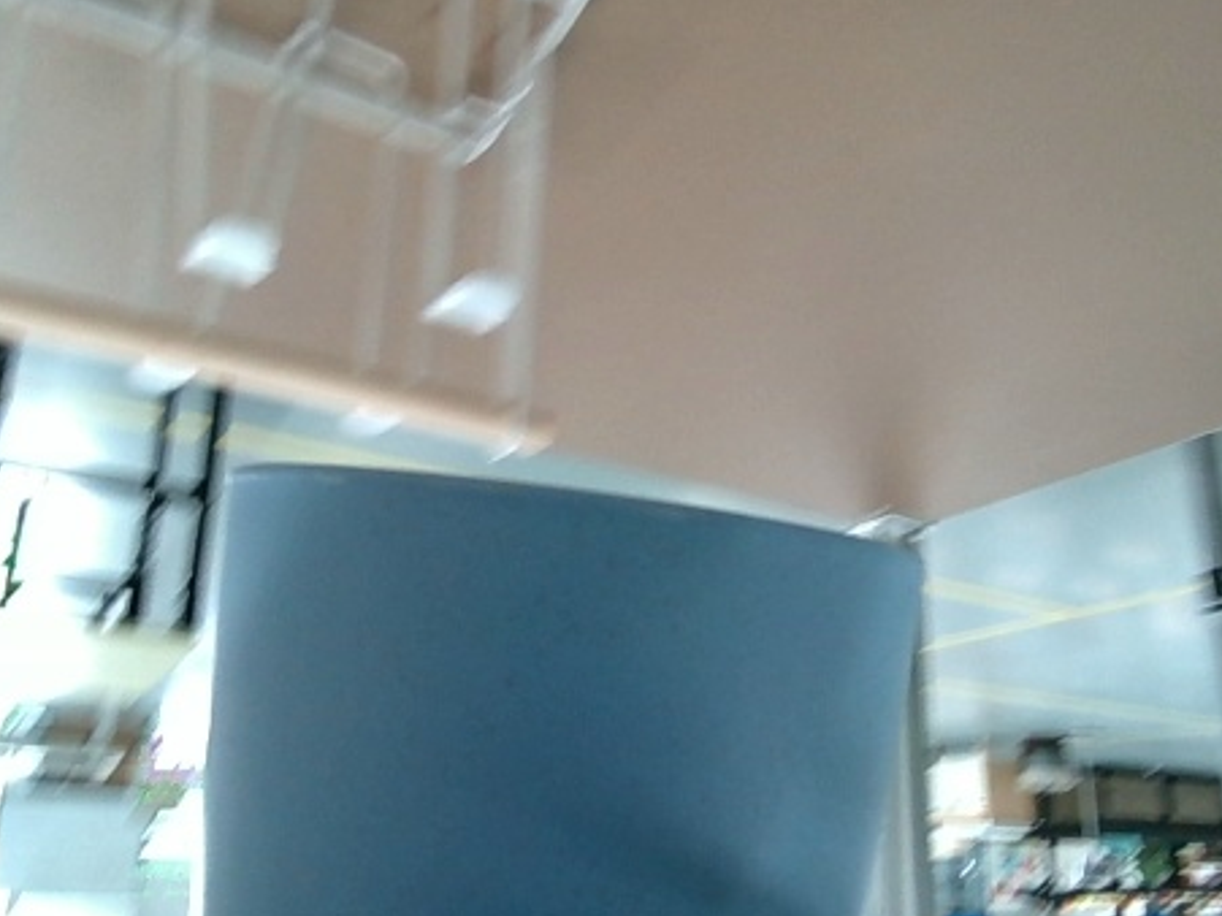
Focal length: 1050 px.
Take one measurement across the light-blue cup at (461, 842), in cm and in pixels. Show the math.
Real size ≈ 6.4 cm
Endpoints: (206, 824), (871, 871)
Size in pixels = √((871 − 206)² + (871 − 824)²) = 667 px
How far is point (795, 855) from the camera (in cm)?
9.3
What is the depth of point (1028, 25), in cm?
39.8
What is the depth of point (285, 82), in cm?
43.8
